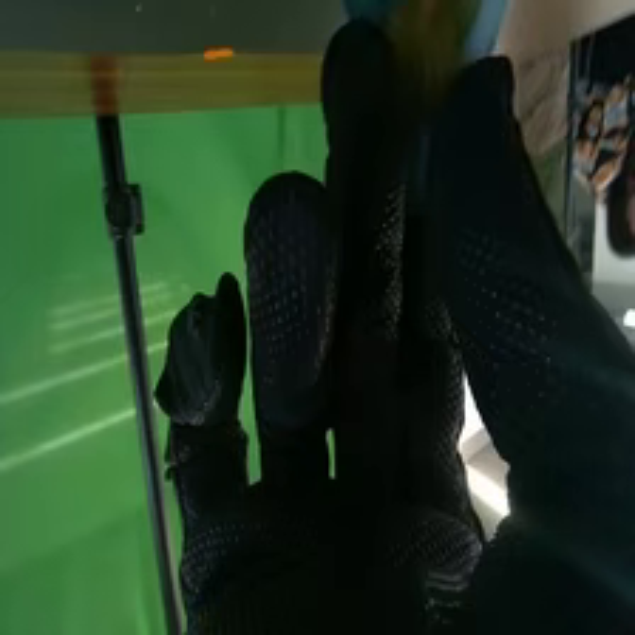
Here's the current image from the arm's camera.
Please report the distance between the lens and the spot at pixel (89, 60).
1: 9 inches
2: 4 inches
1: 9 inches
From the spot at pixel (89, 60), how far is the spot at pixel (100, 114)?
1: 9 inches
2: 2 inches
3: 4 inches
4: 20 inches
3: 4 inches
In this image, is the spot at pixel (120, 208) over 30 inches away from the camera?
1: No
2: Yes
1: No
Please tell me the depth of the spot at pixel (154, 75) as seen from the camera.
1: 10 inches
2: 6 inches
1: 10 inches
